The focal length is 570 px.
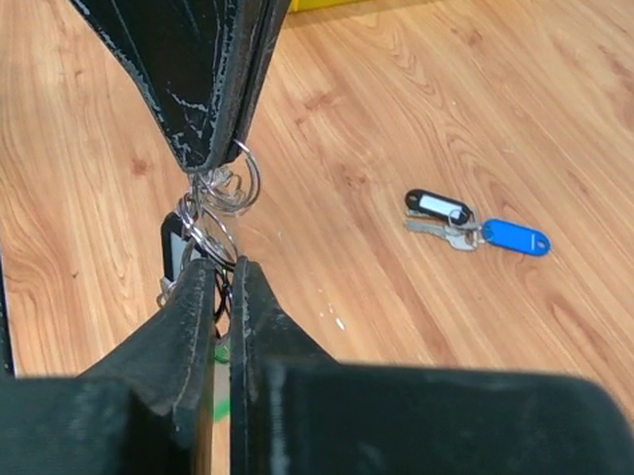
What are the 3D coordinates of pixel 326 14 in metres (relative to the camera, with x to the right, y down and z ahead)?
(0.009, -0.226, 0.576)

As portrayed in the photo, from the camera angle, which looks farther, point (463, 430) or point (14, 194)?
point (14, 194)

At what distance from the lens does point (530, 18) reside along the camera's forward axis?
0.605 m

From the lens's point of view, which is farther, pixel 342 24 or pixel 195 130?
pixel 342 24

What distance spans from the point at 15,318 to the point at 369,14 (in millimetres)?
439

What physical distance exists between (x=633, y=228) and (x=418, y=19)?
0.902ft

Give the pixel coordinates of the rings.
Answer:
(216, 211)

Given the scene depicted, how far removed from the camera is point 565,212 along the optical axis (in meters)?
0.471

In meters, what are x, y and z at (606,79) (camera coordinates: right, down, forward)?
(0.261, -0.146, 0.564)

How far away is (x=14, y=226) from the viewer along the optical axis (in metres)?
0.398

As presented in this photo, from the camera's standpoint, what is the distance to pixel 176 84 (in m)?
0.131

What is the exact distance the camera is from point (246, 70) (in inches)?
4.98

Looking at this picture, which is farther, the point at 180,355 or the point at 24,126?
the point at 24,126

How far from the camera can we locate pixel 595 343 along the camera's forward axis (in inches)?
16.25

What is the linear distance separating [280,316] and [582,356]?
35.5 cm

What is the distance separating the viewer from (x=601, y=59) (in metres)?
0.580

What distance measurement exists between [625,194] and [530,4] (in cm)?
24.4

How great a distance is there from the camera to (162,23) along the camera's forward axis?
123mm
